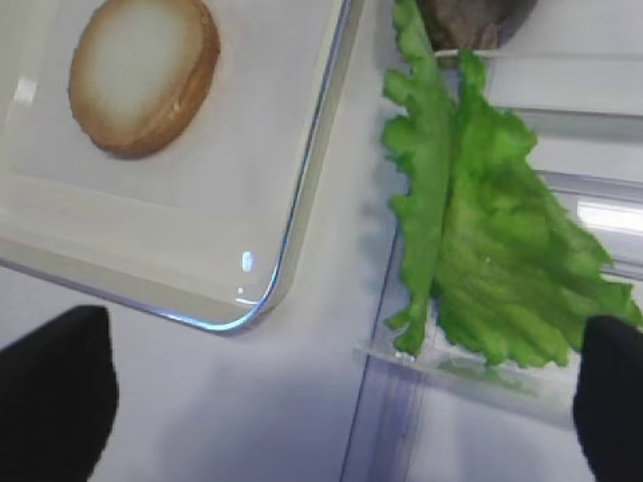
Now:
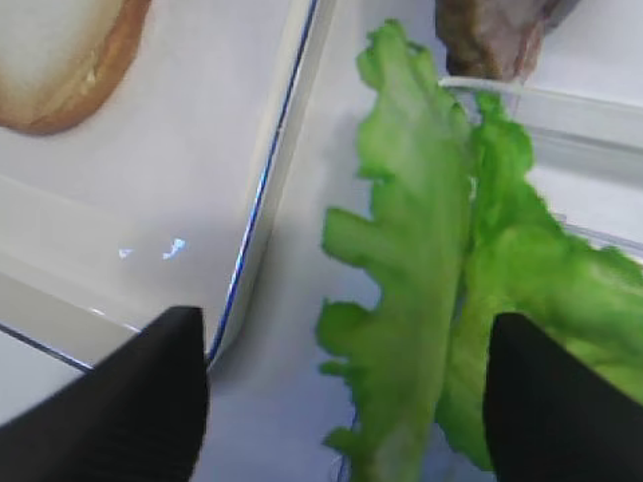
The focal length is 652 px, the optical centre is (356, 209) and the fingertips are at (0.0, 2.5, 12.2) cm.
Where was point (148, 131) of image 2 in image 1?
[218, 145]
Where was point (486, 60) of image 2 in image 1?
[450, 39]
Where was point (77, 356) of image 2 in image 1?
[182, 316]
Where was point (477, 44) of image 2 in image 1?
[441, 26]
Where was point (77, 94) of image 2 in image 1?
[166, 119]
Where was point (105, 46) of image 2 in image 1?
[187, 83]
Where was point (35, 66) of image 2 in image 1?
[134, 103]
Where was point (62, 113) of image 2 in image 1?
[155, 134]
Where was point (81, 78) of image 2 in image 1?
[169, 107]
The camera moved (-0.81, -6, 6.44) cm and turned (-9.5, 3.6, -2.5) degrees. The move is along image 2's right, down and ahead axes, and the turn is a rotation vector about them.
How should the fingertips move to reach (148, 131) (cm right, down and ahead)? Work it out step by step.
Same point in image 1: (218, 145)
Lens distortion: small
Corrected for the turn = (218, 145) rotated by (9.5, -3.6, 2.5) degrees = (175, 24)
Parallax in y = 24 − 131 = -107 px
Pixels from centre = 24 − 209 = -185 px
Depth = (focal length × move down − pixels from centre × move ahead) / parallax = (652 × (-6) − (-185) × 6.44) / (-107) = (-3912 − (-1191.4)) / (-107) = -2720.6 / (-107) = 25.4 cm
Right of the camera = (x − centre x) × depth / focal length = (148 − 356) × 25.4 / 652 = -8.1 cm
Down from the camera = (y − centre y) × depth / focal length = (131 − 209) × 25.4 / 652 = -3.0 cm
From the fingertips = (right, down, depth) − fingertips = (-8.1, -3.0, 25.4) − (0.0, 2.5, 12.2) = (-8.1, -5.5, 13.2) cm
Between the fingers? no
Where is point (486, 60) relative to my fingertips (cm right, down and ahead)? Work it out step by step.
Same point in image 1: (450, 39)
Lens distortion: small
Corrected for the turn = (450, 39) rotated by (9.5, -3.6, 2.5) degrees = (423, -77)
Parallax in y = -77 − 60 = -137 px
Pixels from centre = -77 − 209 = -286 px
Depth = (focal length × move down − pixels from centre × move ahead) / parallax = (652 × (-6) − (-286) × 6.44) / (-137) = (-3912 − (-1841.84)) / (-137) = -2070.16 / (-137) = 15.1 cm
Right of the camera = (x − centre x) × depth / focal length = (486 − 356) × 15.1 / 652 = 3.0 cm
Down from the camera = (y − centre y) × depth / focal length = (60 − 209) × 15.1 / 652 = -3.5 cm
From the fingertips = (right, down, depth) − fingertips = (3.0, -3.5, 15.1) − (0.0, 2.5, 12.2) = (3.0, -6.0, 2.9) cm
Between the fingers? no
